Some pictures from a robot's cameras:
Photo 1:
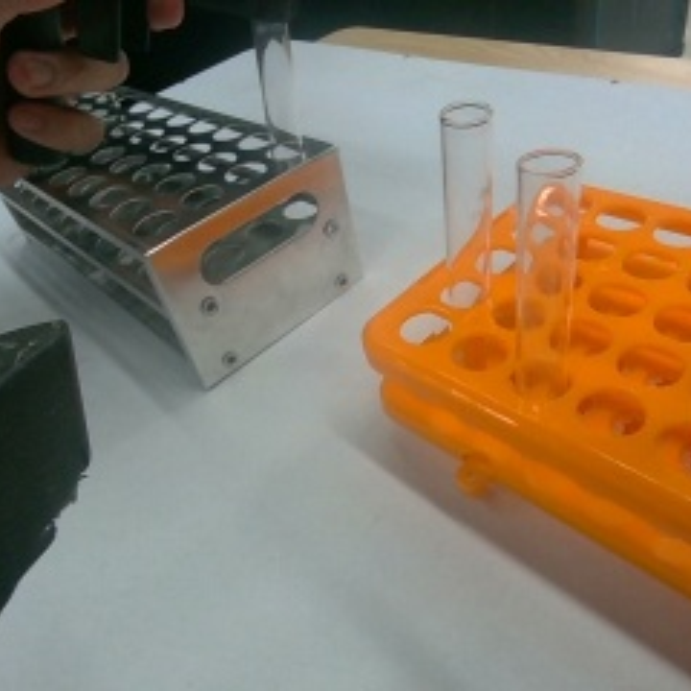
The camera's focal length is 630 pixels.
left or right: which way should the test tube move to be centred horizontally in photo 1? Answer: left
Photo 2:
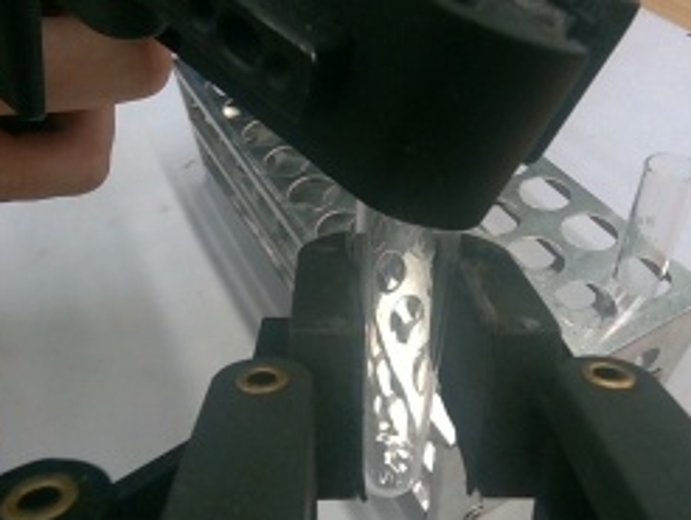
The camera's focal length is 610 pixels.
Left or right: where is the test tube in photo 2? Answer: right
